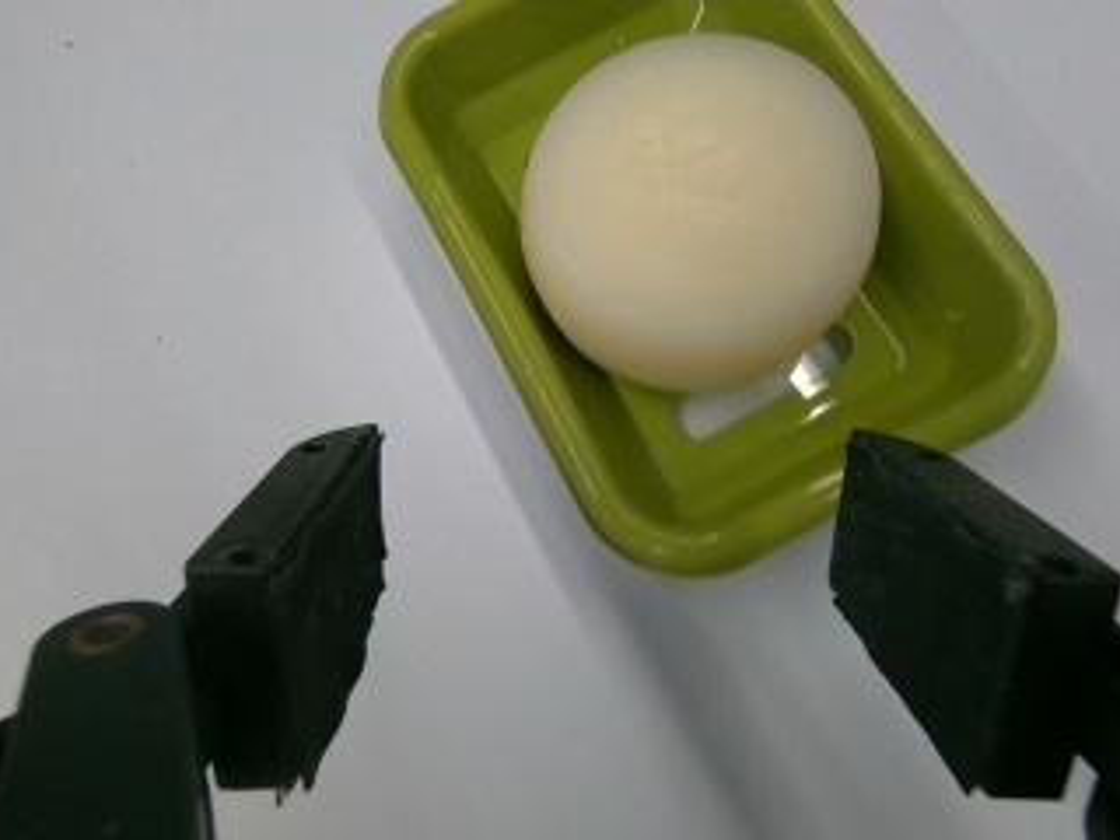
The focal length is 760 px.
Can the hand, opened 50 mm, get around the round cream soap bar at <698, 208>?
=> no
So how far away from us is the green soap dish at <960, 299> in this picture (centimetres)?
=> approximately 14.7 cm
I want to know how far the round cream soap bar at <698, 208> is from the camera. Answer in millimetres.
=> approximately 131 mm
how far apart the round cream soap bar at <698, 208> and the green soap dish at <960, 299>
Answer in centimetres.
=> approximately 5.8 cm
